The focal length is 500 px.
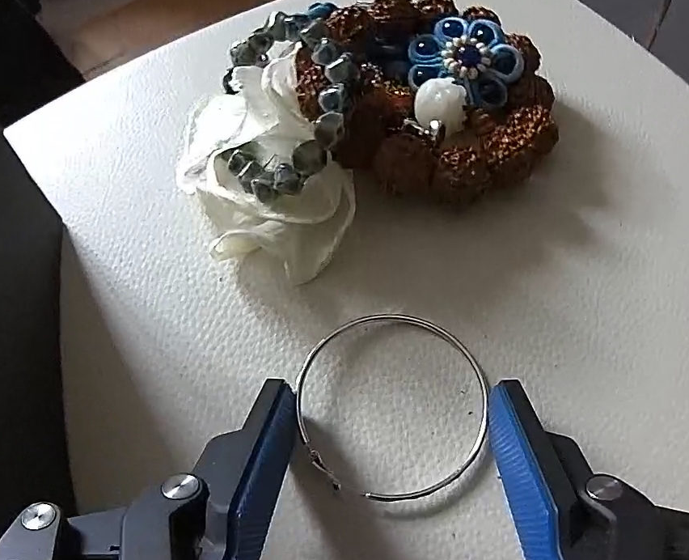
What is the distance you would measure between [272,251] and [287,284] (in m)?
0.012

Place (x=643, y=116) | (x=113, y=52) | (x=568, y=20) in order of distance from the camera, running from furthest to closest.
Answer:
(x=113, y=52) > (x=568, y=20) > (x=643, y=116)

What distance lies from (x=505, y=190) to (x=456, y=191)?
0.077 feet

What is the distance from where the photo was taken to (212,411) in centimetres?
12.8

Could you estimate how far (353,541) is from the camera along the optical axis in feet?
0.362

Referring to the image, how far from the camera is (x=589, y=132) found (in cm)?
16.5

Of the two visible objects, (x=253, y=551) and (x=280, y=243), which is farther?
(x=280, y=243)

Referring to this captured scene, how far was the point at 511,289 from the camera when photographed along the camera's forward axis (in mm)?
139

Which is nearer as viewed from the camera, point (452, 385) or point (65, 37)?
point (452, 385)

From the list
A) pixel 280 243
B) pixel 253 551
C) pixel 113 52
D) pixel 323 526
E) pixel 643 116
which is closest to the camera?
pixel 253 551

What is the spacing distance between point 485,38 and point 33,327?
6.79 inches

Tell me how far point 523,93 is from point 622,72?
7.0 cm

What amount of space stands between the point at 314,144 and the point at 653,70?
16.5 cm

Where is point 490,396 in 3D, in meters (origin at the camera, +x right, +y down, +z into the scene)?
(0.035, 0.029, 0.116)

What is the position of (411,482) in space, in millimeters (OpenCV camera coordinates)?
(16, 51, 116)

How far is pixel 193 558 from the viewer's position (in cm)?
6.5

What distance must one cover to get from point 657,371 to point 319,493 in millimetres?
101

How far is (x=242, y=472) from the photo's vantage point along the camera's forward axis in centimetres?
8.3

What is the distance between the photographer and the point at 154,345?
0.138 meters

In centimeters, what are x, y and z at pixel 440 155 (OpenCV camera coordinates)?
(2.8, -3.7, 14.2)

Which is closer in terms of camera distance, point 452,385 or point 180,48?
point 452,385

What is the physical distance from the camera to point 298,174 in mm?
138

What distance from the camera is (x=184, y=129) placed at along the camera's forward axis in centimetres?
17.8
